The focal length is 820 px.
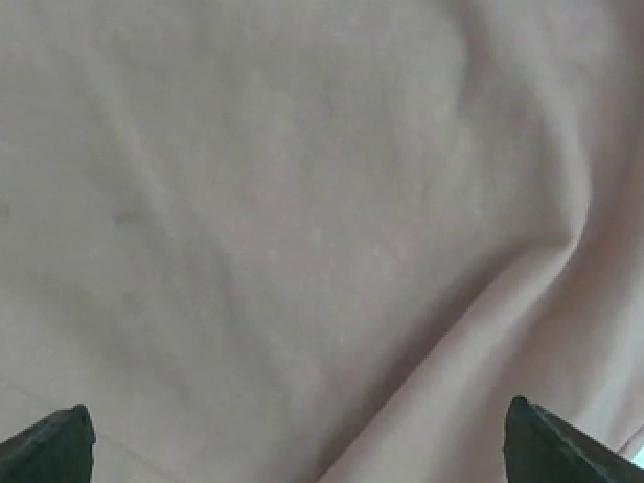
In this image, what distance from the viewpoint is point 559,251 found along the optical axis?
233 millimetres

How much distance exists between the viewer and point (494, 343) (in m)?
0.24

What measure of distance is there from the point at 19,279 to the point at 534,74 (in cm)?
15.4

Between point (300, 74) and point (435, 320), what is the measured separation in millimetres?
80

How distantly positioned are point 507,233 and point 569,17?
59mm

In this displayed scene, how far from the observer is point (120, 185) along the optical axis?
0.23 meters

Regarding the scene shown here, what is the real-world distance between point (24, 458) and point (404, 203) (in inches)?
5.70

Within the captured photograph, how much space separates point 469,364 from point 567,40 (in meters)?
0.09

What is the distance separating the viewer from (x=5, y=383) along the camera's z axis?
23.7cm

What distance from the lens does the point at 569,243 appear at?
0.23 metres

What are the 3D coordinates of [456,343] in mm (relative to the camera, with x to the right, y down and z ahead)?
(39, 30, 238)

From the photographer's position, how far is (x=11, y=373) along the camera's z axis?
23.6 centimetres

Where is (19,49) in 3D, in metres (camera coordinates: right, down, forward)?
(-0.081, -0.051, 0.222)

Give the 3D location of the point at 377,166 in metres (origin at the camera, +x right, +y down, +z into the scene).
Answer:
(0.015, -0.020, 0.231)

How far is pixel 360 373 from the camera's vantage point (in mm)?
241

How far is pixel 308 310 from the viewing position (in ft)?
0.78

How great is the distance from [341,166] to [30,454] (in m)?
0.14

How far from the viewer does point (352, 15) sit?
0.22 meters
